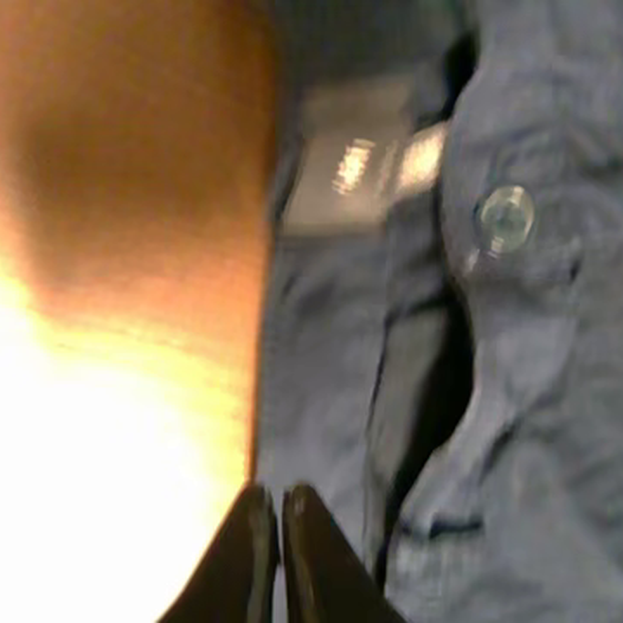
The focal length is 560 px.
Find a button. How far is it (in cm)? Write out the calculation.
Location: (504, 215)
Opposite edges: (499, 187), (514, 249)
Size in pixels = √((514 − 499)² + (249 − 187)²) = 64 px
Real size ≈ 2.2 cm
Depth = focal length × real size ÷ size in pixels = 560 × 2.2 ÷ 64 = 19.2 cm
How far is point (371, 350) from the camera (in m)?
0.185
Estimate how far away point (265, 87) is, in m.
0.150
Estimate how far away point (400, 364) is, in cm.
18.9
